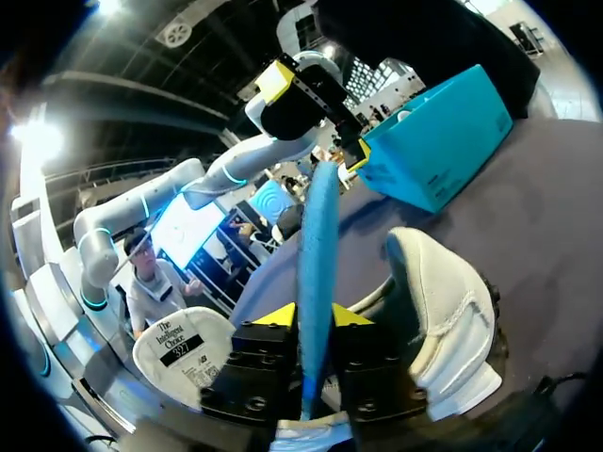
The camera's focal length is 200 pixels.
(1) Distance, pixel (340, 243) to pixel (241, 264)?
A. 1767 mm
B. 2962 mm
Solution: B
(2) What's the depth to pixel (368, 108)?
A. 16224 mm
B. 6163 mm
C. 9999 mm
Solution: B
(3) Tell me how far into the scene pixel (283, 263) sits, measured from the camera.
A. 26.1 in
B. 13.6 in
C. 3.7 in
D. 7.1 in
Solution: A
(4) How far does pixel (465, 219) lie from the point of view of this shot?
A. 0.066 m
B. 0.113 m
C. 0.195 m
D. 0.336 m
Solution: C
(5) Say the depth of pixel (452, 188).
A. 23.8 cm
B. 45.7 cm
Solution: A
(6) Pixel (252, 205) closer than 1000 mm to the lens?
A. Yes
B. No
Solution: B
